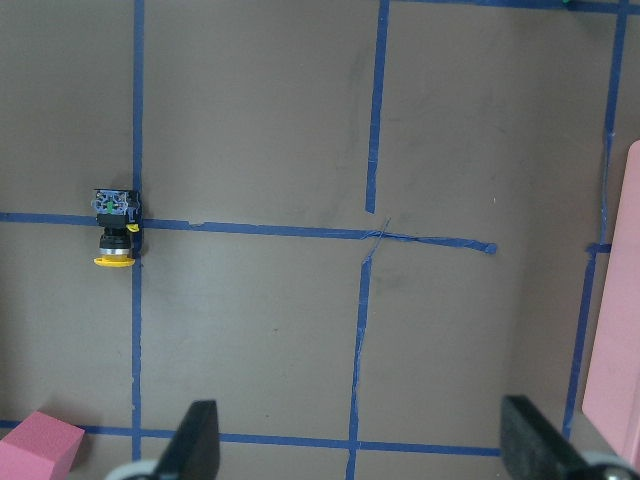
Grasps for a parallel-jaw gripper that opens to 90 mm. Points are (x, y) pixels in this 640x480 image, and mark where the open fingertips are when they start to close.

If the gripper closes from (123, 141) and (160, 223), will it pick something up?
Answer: No

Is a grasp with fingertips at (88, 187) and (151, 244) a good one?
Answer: Yes

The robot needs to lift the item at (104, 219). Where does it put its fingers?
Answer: [[108, 183], [136, 267]]

